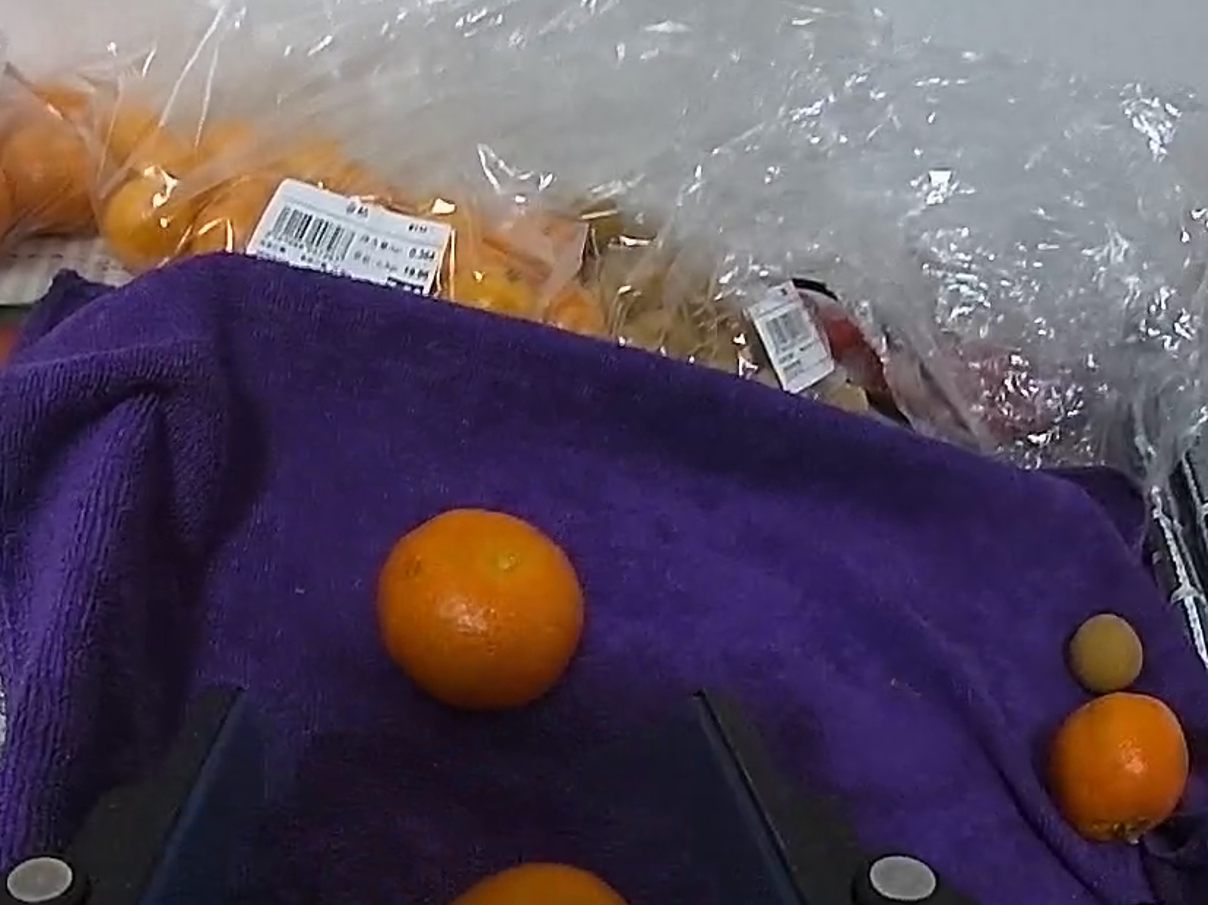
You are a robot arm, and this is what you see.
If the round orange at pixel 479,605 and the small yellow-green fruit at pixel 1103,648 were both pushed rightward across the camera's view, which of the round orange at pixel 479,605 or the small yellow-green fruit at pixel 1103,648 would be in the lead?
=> the small yellow-green fruit
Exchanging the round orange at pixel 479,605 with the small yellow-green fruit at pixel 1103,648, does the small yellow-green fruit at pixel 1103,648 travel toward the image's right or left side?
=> left
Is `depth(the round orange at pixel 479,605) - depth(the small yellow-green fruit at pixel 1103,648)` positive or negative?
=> negative
